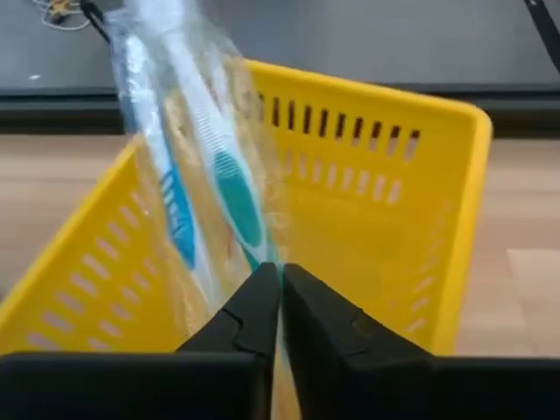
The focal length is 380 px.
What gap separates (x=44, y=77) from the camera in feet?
5.29

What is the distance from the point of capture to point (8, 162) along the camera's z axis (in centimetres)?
20.8

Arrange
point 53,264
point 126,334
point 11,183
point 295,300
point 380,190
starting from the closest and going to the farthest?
point 295,300, point 53,264, point 126,334, point 380,190, point 11,183

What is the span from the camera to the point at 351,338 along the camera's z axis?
6.5 centimetres

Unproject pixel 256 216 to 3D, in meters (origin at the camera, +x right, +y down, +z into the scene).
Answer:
(-0.007, 0.002, 0.105)

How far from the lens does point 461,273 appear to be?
0.335 feet

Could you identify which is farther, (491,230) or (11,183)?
(11,183)

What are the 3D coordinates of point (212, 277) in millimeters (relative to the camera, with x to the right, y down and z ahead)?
(-19, 19, 105)

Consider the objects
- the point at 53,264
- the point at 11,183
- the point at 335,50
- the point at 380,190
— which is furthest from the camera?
the point at 335,50

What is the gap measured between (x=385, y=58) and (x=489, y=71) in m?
0.38

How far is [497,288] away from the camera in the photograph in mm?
158

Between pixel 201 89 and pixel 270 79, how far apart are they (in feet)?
0.16

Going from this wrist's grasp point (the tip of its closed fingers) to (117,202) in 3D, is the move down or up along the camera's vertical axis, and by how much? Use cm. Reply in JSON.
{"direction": "up", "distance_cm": 2.2}

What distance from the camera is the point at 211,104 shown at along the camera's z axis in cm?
11.0

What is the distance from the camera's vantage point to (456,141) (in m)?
0.14

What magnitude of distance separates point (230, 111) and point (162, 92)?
2.0 centimetres

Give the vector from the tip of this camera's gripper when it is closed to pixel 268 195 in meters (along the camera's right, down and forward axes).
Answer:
(-0.005, -0.023, 0.003)

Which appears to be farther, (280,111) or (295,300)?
(280,111)

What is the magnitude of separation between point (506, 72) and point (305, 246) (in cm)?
162.2

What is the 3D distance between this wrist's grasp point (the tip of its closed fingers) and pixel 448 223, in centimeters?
5.3

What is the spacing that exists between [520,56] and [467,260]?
5.774 feet

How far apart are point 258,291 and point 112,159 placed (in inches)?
6.15

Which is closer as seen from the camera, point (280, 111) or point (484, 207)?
point (280, 111)

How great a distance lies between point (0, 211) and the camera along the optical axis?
7.46 inches

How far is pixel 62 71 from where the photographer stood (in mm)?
1623

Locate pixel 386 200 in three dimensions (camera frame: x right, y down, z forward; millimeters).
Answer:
(45, -4, 167)

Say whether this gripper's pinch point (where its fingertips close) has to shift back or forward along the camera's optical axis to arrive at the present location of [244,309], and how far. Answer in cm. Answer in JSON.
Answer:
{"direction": "back", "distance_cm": 3.6}
